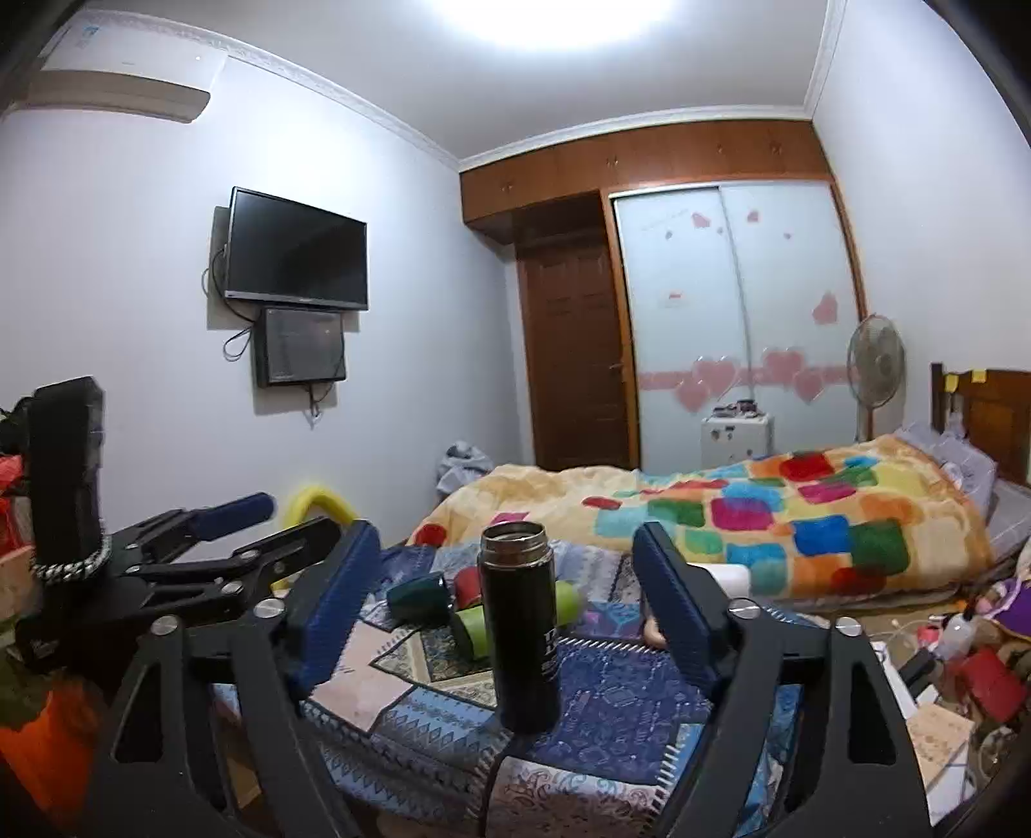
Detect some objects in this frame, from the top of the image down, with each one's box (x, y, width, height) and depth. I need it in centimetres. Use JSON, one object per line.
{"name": "wall-mounted television", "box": [224, 187, 144, 123], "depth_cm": 123.1}
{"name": "brown wooden door", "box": [519, 239, 111, 232], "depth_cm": 305.2}
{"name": "black wall-mounted box", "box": [253, 307, 93, 80], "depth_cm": 132.8}
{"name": "black thermos bottle", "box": [478, 521, 82, 213], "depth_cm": 29.3}
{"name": "dark teal cup", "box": [386, 572, 66, 54], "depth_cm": 52.1}

